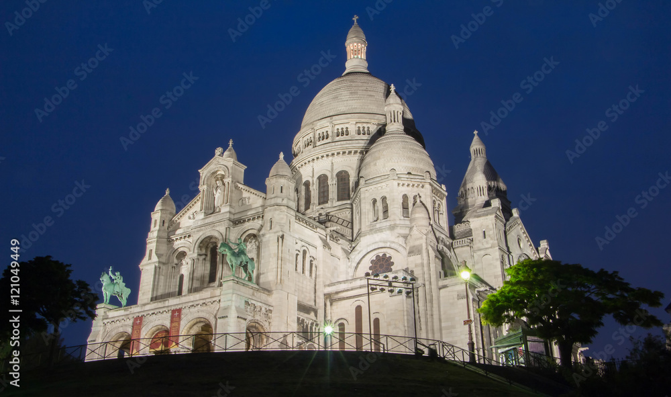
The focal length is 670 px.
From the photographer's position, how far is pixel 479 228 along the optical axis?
64938mm

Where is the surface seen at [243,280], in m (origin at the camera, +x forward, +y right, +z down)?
(48.00, -6.64, 5.89)

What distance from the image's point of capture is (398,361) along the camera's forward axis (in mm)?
34750

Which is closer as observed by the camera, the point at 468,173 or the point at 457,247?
the point at 457,247

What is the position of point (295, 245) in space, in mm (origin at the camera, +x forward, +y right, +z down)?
(54750, -3278, 3856)

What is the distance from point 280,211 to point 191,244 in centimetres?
986

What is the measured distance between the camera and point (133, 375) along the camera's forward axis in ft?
102

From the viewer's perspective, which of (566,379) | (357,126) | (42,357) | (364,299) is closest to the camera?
(566,379)

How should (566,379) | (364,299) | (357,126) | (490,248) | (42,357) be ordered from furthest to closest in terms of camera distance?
(357,126)
(490,248)
(364,299)
(42,357)
(566,379)

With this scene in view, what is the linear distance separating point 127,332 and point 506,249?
36.3 metres

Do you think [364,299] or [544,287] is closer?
[544,287]

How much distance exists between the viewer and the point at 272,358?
3412 centimetres

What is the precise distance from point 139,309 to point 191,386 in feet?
87.6

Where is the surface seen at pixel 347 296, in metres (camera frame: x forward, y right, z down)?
(54.91, 1.02, 8.07)

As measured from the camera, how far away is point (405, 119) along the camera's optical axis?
77688mm

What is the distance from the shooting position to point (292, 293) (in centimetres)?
5253

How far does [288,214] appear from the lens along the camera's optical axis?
5425 cm

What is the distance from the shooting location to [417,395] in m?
26.9

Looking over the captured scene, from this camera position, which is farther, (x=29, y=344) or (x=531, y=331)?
(x=29, y=344)

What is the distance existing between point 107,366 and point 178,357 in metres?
3.44

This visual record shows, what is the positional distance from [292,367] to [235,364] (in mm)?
2897

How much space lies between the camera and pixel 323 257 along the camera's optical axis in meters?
58.0

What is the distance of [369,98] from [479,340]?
35.2 m
